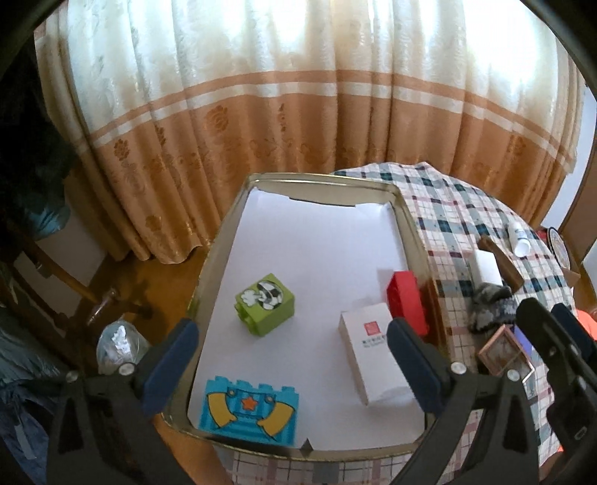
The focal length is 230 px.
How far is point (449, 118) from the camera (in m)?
0.37
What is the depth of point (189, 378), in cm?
14.9
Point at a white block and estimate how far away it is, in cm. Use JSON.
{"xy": [380, 379], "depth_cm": 13.5}
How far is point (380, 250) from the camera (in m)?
0.24
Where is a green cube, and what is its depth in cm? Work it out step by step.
Pixel: (266, 303)
Edges: (242, 321), (287, 289)
Size in pixels = √((287 - 242)² + (321 - 289)²) = 55 px
True size ≈ 4.5 cm
Depth = focal length × true size / size in pixels = 230 × 4.5 / 55 = 18.8 cm
